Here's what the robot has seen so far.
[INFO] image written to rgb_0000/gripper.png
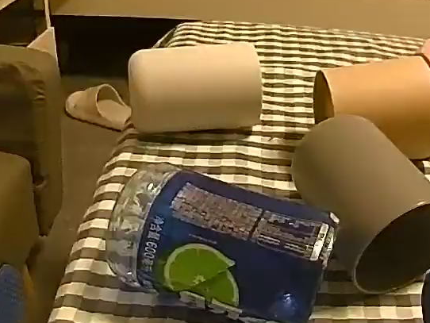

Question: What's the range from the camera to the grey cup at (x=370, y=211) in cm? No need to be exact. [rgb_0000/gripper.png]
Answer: 24 centimeters

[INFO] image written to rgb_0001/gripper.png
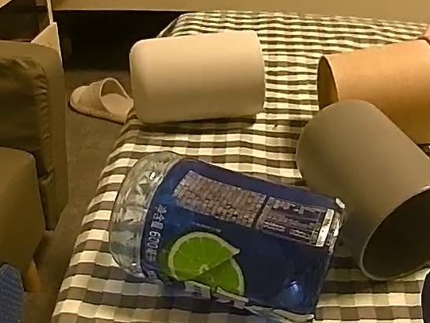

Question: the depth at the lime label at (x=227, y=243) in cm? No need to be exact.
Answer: 22 centimeters

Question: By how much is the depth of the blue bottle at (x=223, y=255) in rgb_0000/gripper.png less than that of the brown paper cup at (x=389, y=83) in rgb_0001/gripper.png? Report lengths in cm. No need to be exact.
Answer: 11 centimeters

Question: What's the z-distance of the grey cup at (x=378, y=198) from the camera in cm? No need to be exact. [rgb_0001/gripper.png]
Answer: 24 centimeters

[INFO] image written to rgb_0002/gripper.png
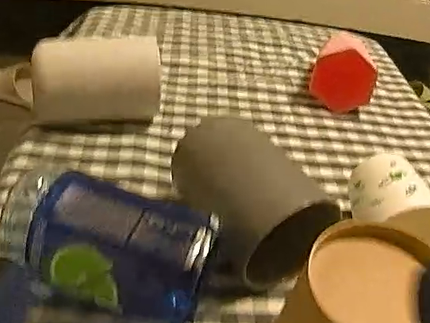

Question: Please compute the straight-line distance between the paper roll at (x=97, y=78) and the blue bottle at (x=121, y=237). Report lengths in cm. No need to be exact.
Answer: 18 centimeters

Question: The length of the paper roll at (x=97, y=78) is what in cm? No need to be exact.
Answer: 10 centimeters

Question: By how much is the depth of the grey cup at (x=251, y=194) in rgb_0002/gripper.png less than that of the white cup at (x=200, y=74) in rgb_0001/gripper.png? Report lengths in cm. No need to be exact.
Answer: 10 centimeters

